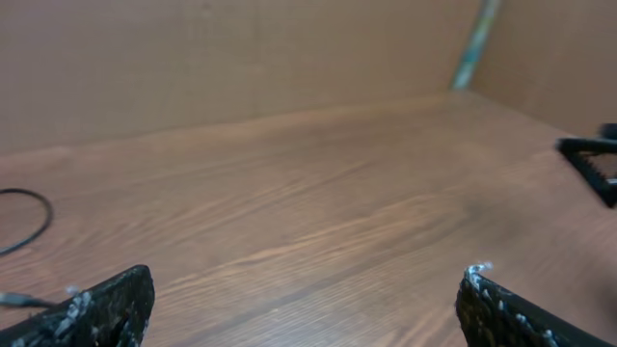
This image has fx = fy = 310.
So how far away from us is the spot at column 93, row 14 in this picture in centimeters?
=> 48.9 centimeters
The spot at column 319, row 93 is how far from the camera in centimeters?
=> 79.6 centimeters
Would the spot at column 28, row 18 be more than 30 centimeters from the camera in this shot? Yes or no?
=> yes
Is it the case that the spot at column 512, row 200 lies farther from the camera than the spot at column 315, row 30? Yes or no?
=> no
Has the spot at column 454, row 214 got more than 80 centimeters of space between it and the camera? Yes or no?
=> no
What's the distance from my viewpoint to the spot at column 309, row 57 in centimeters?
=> 72.5 centimeters
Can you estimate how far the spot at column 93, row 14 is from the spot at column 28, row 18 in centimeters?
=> 8.3 centimeters
